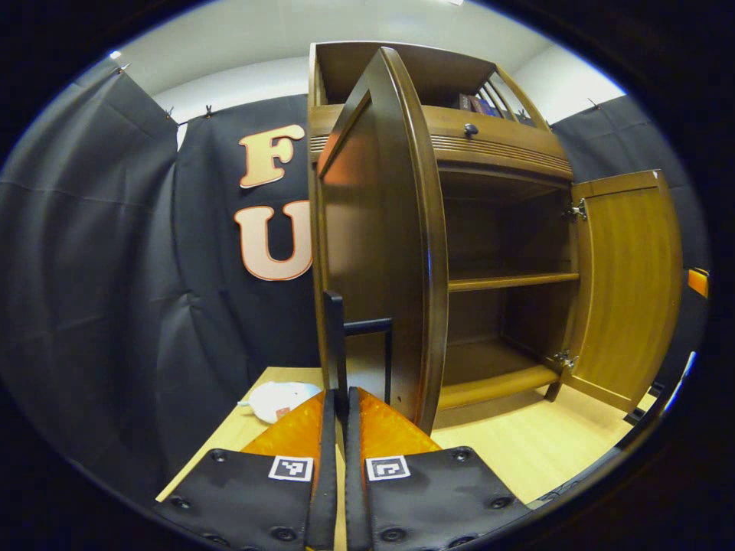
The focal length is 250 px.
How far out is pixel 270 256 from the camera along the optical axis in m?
0.662

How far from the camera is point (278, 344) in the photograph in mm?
696

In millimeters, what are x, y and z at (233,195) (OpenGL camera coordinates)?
(-408, 286, -637)

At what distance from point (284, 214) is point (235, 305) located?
351mm

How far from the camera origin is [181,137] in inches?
24.19

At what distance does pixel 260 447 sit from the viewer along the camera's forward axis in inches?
2.60

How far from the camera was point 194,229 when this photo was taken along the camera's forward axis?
63.6 centimetres

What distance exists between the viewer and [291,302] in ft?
2.236

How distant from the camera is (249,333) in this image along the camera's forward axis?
2.252 feet

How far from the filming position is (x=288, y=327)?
691 millimetres

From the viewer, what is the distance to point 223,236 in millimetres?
646

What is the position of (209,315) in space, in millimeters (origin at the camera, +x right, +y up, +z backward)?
(-513, -150, -670)

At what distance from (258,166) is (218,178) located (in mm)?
144

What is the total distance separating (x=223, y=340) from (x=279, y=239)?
0.424 meters

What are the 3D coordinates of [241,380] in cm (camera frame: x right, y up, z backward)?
(-43.7, -42.9, -71.2)

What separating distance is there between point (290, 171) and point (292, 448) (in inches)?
29.24

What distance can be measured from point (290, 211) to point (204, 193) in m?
0.325

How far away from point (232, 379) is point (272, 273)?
48.1 cm
